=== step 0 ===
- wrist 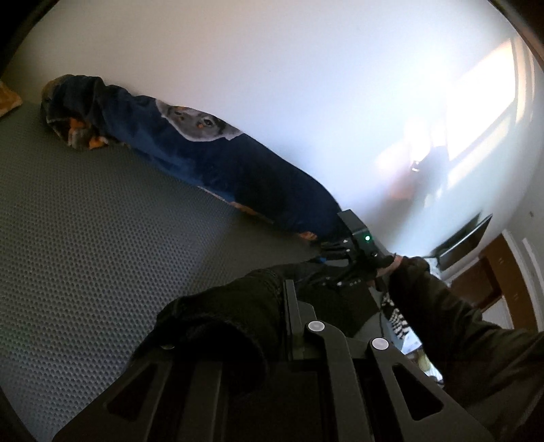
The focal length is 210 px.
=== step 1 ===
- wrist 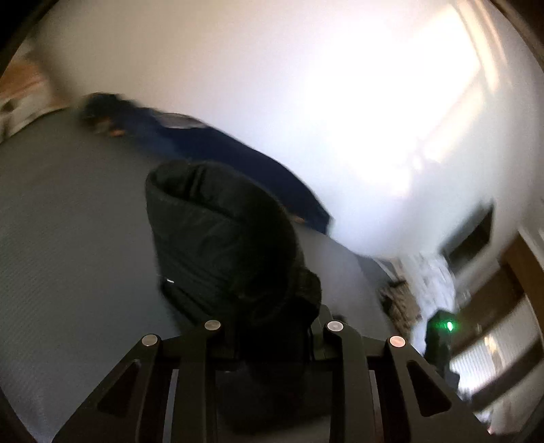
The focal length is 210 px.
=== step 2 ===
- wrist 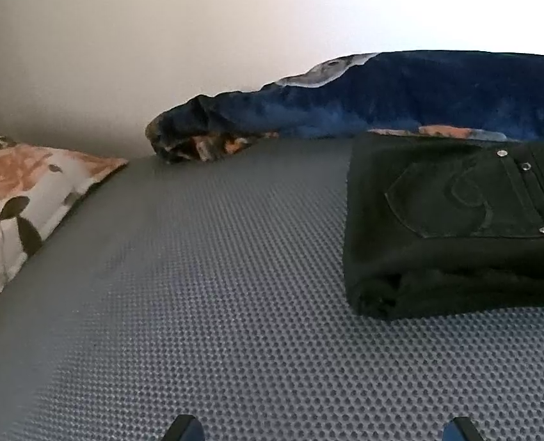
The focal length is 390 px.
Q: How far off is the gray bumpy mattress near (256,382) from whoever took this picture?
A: 229 millimeters or so.
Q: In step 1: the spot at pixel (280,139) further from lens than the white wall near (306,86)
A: Yes.
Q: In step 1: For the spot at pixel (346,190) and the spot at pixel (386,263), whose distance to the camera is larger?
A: The spot at pixel (386,263) is farther.
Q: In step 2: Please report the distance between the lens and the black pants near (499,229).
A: Looks like 261 millimeters.
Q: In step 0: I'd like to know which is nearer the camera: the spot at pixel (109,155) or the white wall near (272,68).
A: I'd say the spot at pixel (109,155).
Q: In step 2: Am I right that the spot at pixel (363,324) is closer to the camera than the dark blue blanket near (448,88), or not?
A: Yes.
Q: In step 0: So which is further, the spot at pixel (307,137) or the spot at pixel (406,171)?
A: That would be the spot at pixel (406,171).
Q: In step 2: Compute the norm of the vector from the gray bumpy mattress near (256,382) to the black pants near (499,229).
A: That's roughly 207 millimeters.
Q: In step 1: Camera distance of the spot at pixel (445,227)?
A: 961 millimeters from the camera.
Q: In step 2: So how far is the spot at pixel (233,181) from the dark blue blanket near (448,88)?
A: Just about 280 millimeters.
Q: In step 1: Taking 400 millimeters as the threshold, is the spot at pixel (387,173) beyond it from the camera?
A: Yes.
